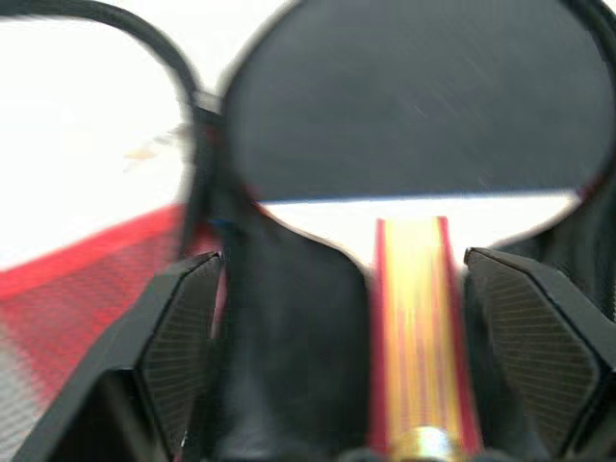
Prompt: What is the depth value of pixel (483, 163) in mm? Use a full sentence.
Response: Pixel (483, 163) has a depth from the camera of 153 millimeters.

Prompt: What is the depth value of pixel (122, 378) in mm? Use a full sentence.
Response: Pixel (122, 378) has a depth from the camera of 60 millimeters.

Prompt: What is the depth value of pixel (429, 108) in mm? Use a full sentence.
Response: Pixel (429, 108) has a depth from the camera of 169 millimeters.

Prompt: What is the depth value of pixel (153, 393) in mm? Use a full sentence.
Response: Pixel (153, 393) has a depth from the camera of 64 millimeters.

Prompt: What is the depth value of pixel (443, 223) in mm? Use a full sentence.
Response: Pixel (443, 223) has a depth from the camera of 129 millimeters.

